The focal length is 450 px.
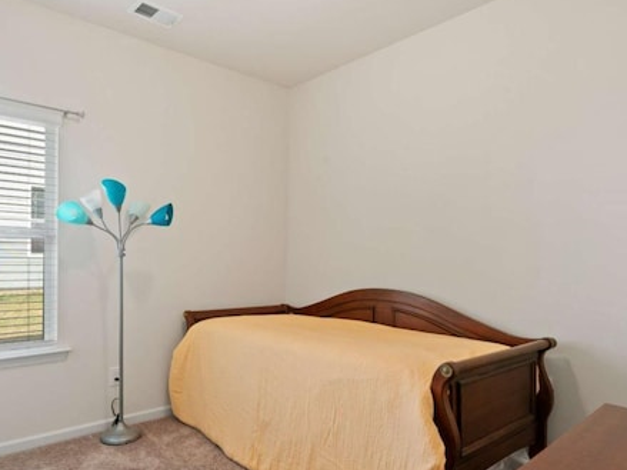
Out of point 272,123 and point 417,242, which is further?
point 272,123

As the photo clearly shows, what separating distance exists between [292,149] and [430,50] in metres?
1.33

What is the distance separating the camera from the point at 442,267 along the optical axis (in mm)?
2761

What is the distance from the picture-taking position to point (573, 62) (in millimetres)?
2317

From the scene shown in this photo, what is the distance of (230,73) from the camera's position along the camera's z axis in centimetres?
342

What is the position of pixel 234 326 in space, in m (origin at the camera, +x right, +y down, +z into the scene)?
(-0.48, 0.56, 2.70)

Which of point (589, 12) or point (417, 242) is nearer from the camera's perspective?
point (589, 12)

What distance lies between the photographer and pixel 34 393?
2.43 meters

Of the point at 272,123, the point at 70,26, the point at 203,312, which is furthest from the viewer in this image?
the point at 272,123

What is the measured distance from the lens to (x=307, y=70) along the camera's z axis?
11.4ft

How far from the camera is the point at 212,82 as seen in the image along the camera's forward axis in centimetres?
331

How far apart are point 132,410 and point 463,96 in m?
2.82

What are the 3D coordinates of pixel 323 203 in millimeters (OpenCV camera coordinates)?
(66, -238, 3494)

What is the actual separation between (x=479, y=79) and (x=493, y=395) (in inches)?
67.3

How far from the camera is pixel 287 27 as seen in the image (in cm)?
283

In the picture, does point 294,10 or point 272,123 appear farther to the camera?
point 272,123

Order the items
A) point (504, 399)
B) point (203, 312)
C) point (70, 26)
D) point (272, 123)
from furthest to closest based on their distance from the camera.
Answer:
1. point (272, 123)
2. point (203, 312)
3. point (70, 26)
4. point (504, 399)

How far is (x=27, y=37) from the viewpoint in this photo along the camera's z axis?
8.06ft

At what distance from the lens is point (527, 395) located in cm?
214

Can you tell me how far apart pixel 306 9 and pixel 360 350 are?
1.92 m

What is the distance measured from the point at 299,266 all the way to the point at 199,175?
108 cm

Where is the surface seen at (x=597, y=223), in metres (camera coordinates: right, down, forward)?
(1.30, -0.05, 2.22)

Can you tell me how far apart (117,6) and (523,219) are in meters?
2.51
